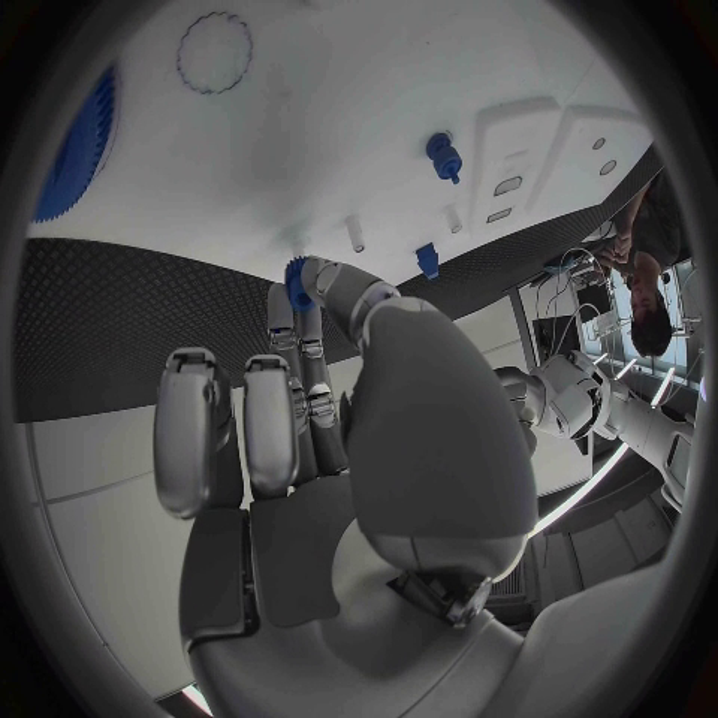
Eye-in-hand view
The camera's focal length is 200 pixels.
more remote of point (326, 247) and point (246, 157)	Point (326, 247)
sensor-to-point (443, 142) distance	7.5 centimeters
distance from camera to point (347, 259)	17.0 centimeters
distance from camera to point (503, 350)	114.1 centimeters
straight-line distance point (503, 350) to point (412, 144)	144.5 centimeters
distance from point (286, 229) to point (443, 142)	9.9 centimeters
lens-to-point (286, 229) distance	11.3 centimeters
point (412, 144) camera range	7.8 centimeters
